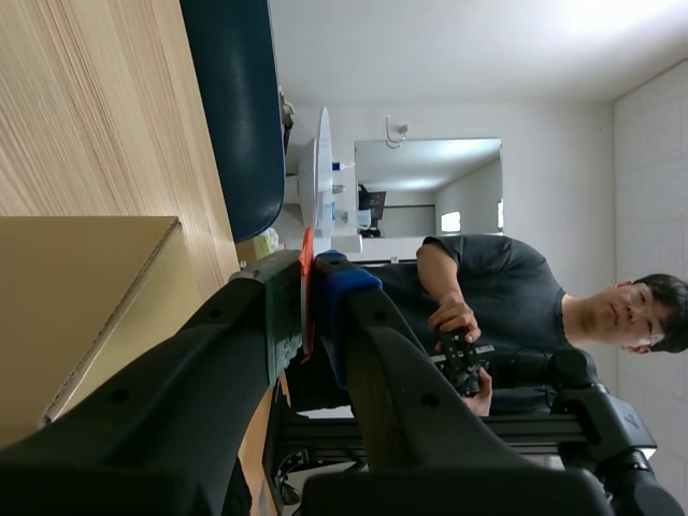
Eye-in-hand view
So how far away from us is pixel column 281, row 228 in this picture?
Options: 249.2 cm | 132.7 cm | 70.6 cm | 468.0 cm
249.2 cm
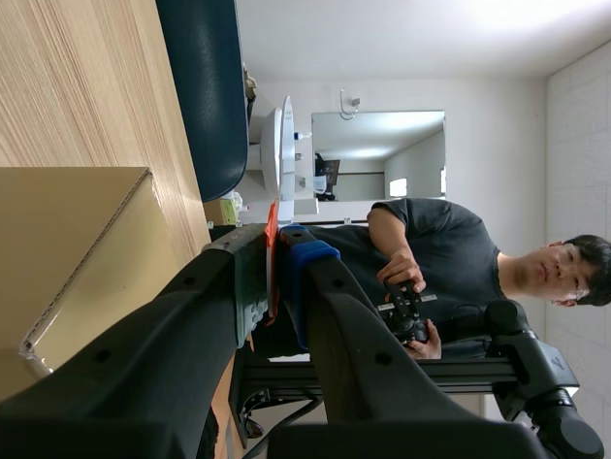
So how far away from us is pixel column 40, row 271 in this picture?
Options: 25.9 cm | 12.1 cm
12.1 cm
